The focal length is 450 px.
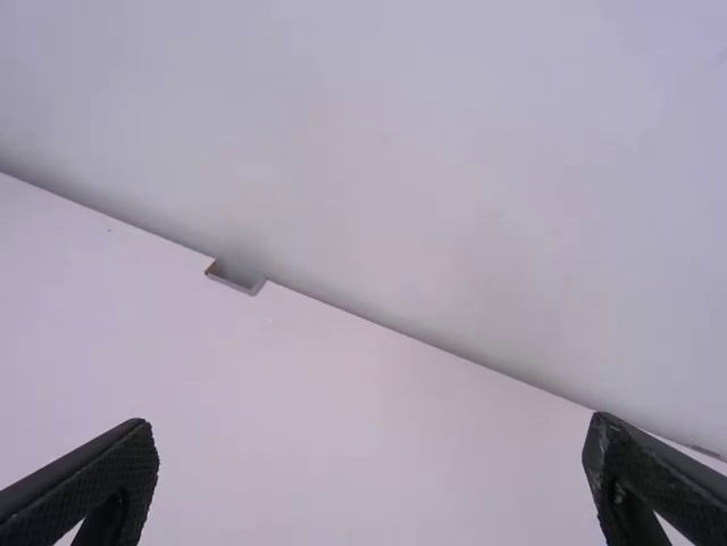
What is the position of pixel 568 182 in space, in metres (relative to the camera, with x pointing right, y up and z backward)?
(0.174, 0.081, -0.378)

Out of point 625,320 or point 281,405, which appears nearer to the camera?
point 281,405

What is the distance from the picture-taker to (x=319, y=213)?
0.473 meters

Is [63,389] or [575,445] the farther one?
[575,445]

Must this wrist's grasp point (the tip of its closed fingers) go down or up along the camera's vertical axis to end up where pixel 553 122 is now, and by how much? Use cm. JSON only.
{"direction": "up", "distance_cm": 15.9}

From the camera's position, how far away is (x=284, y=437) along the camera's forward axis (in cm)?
38.9

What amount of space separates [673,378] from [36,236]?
70.0 cm

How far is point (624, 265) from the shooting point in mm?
407

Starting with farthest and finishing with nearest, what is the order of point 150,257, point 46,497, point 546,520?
point 150,257, point 546,520, point 46,497

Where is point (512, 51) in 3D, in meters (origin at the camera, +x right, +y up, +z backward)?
(0.111, 0.171, -0.333)

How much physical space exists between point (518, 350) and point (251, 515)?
325 mm

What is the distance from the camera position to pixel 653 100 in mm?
325

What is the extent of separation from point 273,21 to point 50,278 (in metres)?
0.333

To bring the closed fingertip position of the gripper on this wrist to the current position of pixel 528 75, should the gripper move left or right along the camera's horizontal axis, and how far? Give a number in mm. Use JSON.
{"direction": "right", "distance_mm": 125}

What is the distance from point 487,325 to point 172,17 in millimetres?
433

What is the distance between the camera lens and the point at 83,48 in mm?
437

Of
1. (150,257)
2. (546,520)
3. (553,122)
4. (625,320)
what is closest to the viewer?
(553,122)

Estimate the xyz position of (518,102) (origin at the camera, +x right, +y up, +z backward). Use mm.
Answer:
(122, 140, -353)

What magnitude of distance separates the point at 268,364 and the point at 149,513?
15.9 cm

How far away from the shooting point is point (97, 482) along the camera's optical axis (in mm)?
75

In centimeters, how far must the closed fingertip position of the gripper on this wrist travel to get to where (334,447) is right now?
32.2

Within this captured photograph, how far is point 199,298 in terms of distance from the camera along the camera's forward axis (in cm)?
47.7

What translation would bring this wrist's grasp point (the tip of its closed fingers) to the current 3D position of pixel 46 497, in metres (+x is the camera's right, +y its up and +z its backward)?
(-0.047, 0.003, 0.031)

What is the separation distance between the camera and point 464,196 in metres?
0.413

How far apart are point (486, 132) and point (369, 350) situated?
0.249 metres

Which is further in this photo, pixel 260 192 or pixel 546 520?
pixel 260 192

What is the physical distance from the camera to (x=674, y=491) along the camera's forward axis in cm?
6.7
